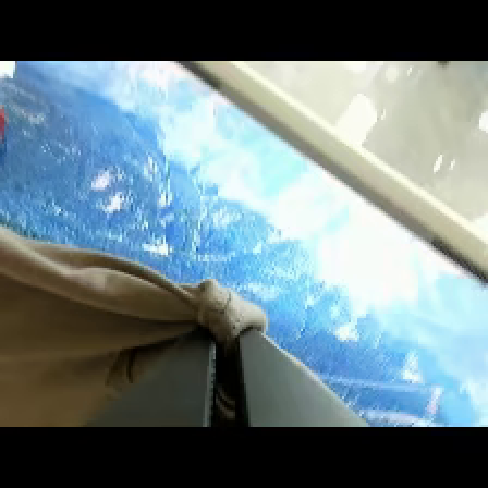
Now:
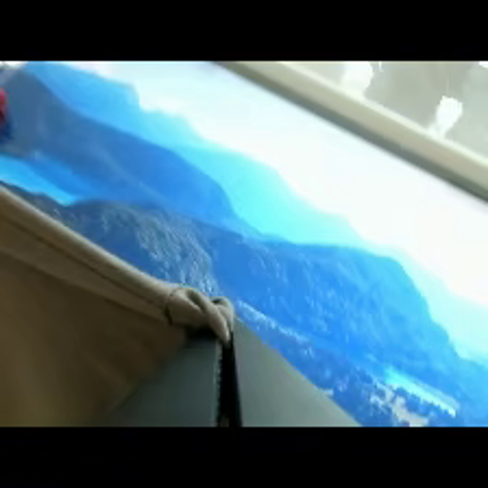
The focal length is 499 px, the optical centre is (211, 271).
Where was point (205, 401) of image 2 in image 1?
on the gripper
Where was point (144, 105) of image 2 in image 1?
[175, 153]
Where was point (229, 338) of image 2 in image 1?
on the gripper
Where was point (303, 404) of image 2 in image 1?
on the gripper
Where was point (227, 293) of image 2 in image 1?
hidden
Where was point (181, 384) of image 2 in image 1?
on the gripper
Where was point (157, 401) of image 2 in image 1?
on the gripper
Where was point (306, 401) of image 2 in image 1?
on the gripper
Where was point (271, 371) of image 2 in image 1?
on the gripper
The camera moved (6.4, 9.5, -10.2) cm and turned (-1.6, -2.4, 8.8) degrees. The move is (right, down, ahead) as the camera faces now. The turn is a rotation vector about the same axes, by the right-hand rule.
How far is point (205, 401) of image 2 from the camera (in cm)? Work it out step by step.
Same point in image 1: it moves with the camera, so can't triangulate
Depth ≈ 10.6 cm
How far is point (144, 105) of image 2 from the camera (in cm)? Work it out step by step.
Same point in image 1: (175, 153)
Lens distortion: small
Corrected for the turn = (175, 153) rotated by (1.6, 2.4, -8.8) degrees = (177, 144)
Disparity in y = 144 - 105 = 39 px
Pixels from centre = 144 - 271 = -127 px
Depth = (focal length × move down - pixels from centre × move ahead) / disparity = (499 × 9.5 - (-127) × (-10.2)) / 39 = (4740.5 - 1295.4) / 39 = 3445.1 / 39 = 88.3 cm
